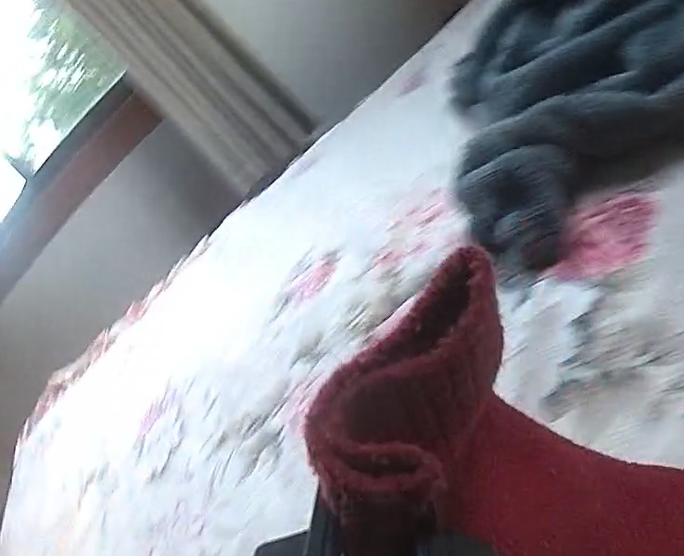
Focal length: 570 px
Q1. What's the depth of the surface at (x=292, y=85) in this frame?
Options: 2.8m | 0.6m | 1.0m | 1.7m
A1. 1.7m

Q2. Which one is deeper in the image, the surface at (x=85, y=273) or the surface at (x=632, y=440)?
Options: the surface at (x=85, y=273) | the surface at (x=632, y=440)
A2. the surface at (x=85, y=273)

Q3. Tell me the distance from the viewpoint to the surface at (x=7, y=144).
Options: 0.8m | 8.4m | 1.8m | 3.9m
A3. 1.8m

